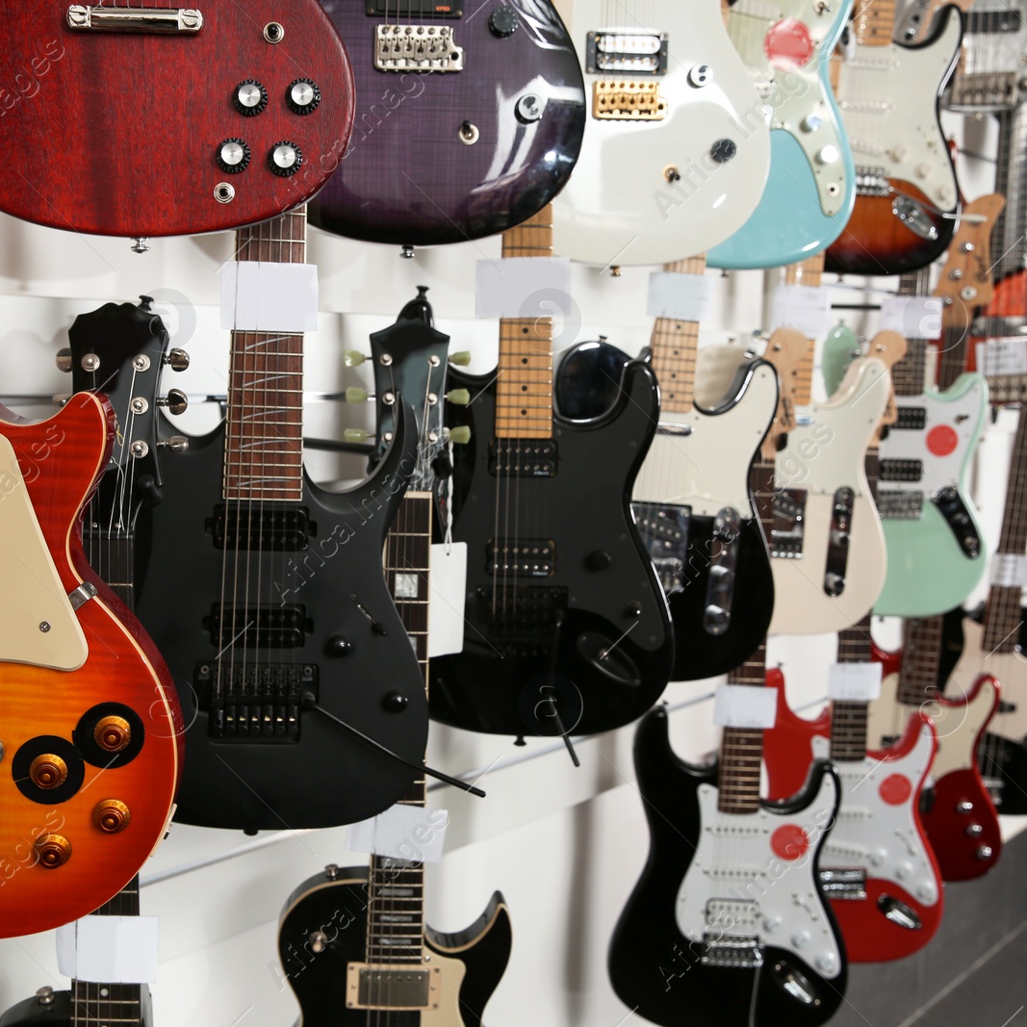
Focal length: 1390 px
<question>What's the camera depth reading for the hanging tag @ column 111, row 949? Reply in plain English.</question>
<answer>Approximately 1117 mm.</answer>
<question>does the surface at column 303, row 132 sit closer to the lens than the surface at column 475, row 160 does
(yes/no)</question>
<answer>Yes.</answer>
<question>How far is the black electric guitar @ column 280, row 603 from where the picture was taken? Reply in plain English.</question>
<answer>Estimated at 1122 mm.</answer>
